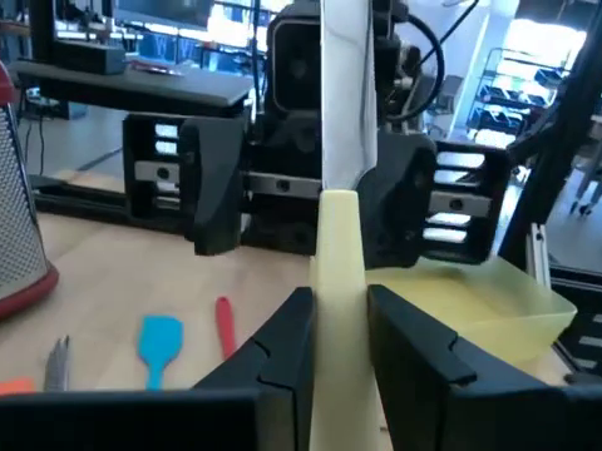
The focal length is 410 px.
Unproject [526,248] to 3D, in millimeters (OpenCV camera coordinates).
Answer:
(317, 33, 570)

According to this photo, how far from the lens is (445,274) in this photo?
1.941 ft

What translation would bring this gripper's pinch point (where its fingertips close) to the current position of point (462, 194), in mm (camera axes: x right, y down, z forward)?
(69, -35, 88)

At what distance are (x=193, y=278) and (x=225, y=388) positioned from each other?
0.445 metres

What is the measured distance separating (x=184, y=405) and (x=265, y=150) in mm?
179

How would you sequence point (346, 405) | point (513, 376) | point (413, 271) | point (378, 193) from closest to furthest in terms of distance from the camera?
point (513, 376)
point (346, 405)
point (378, 193)
point (413, 271)

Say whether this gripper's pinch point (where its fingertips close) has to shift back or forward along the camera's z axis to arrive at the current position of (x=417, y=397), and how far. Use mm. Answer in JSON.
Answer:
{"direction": "back", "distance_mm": 40}

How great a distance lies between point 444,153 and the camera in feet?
0.642

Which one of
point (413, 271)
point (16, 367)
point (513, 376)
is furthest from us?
point (413, 271)

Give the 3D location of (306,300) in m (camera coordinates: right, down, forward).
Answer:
(0.001, 0.017, 0.095)

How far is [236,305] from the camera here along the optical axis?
45.1cm

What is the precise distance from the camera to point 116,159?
10.697ft

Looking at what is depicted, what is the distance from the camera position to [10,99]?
0.318m

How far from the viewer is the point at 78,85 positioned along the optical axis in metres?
0.840

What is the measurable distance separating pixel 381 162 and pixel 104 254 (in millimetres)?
427

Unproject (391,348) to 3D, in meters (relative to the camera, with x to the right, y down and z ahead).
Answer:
(0.018, 0.025, 0.081)

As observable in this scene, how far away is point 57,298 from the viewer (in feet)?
1.324

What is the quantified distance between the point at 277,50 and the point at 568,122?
0.472 meters

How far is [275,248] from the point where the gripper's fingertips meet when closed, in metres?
0.484

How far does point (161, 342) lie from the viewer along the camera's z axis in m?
0.370

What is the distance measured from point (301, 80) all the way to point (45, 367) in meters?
0.306

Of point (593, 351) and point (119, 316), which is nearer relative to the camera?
point (119, 316)

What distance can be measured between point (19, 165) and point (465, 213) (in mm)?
356

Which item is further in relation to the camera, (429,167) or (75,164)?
(75,164)

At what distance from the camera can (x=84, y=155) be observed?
122.88 inches

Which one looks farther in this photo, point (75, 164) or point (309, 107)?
point (75, 164)

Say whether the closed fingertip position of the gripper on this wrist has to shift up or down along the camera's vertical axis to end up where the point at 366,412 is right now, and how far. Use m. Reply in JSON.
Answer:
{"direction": "down", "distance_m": 0.022}
